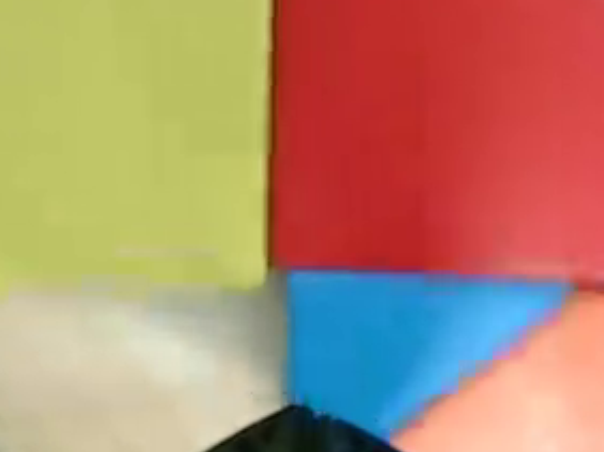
farther one between the large yellow triangle located at column 78, row 65 and the tray floor located at column 78, row 365:
The tray floor
depth at the small blue triangle located at column 388, row 343:
11.8cm
the spot at pixel column 384, row 365 camera distance:
11.9cm
distance from camera to the large red triangle located at column 485, row 65:
10.7cm
depth reading for the spot at pixel column 459, row 82:
10.7cm
